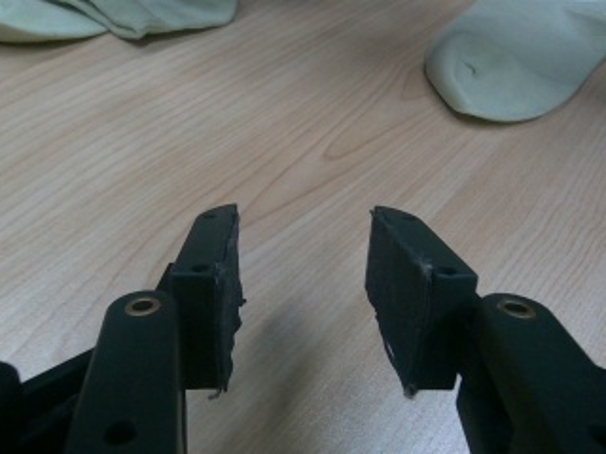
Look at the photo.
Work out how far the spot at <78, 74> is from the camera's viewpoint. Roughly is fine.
0.18 m.

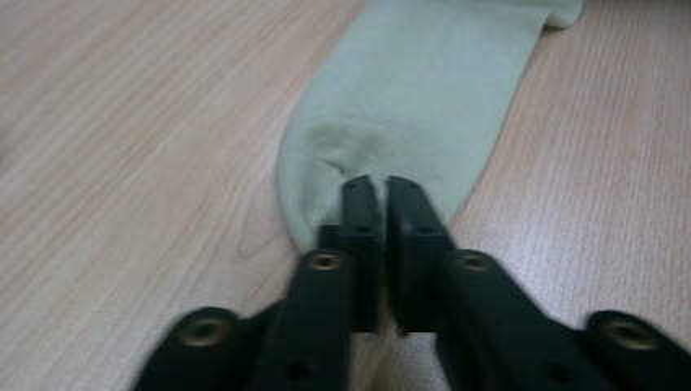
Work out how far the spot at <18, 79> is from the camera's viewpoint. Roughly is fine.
0.15 m.

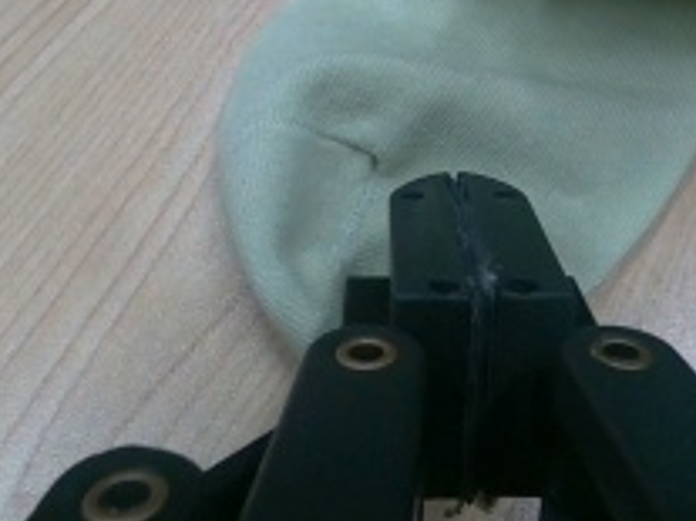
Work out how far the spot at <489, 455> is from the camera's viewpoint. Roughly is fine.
0.08 m.

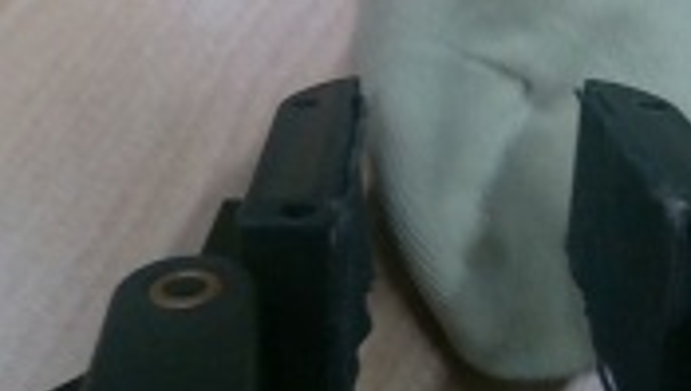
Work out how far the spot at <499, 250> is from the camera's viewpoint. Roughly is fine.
0.09 m.

